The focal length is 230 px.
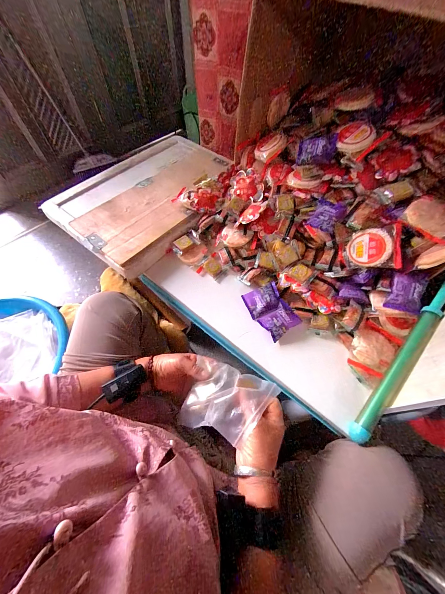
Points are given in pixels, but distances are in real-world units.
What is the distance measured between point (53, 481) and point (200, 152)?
0.948 meters

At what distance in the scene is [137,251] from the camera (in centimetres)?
56.6

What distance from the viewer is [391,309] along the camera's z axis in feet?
1.509

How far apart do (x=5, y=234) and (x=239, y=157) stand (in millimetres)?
1604

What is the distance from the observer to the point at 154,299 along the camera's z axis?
2.252 feet

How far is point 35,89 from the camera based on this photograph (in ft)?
3.841

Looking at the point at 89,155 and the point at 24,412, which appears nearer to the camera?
the point at 24,412

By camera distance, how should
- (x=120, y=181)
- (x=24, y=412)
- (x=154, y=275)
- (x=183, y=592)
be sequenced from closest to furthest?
(x=183, y=592)
(x=24, y=412)
(x=154, y=275)
(x=120, y=181)

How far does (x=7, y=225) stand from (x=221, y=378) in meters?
1.797

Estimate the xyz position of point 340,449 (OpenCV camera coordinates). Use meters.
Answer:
(0.206, 0.266, 0.401)

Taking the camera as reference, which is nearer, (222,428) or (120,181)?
(222,428)

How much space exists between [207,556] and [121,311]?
41.6 cm

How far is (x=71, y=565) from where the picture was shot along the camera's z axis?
0.517 feet

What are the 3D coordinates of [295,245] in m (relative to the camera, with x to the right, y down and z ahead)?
(0.172, -0.122, 0.539)

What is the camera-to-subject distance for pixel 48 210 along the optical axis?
2.178 feet

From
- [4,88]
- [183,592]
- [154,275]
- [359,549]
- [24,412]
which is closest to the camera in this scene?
[183,592]

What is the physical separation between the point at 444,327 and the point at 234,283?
40.3 centimetres

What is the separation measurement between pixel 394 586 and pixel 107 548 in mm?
768

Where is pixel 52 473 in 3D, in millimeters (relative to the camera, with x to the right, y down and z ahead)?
(-152, 158, 205)

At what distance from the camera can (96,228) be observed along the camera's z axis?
2.039 ft

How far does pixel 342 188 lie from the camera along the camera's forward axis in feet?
1.696

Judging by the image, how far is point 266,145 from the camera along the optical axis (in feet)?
1.892

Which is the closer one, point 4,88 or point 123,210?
point 123,210
